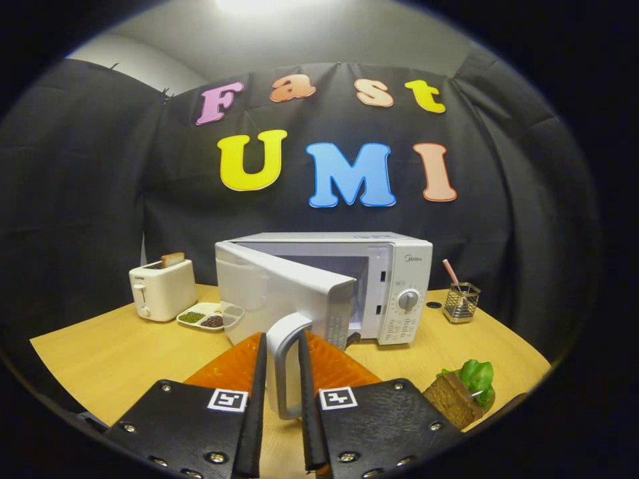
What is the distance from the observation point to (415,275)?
360 millimetres

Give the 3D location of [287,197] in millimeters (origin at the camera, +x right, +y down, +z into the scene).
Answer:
(-121, -189, 842)

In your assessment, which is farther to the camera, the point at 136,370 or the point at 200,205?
the point at 200,205

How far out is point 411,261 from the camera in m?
0.36

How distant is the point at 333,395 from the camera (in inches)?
2.47

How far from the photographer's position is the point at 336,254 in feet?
1.28

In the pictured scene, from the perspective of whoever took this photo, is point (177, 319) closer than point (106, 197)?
Yes

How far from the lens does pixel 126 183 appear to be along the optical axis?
709 mm

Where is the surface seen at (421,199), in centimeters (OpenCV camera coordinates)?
(40.9, -17.9, 78.8)

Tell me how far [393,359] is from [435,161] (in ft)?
2.73

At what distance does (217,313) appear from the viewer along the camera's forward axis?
1.791ft

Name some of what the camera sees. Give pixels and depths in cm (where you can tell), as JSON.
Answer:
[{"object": "black cloth wall", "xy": [71, 199]}, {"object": "white box-shaped microwave", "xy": [384, 279], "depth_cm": 39.0}, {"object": "bright ceiling light", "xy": [251, 5]}]

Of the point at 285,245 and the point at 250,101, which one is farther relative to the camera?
the point at 250,101

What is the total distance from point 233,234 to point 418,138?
0.93 m

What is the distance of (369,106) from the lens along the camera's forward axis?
786mm

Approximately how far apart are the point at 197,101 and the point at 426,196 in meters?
1.28

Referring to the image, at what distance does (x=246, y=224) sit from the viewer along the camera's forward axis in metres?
0.86

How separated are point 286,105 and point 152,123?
779 mm
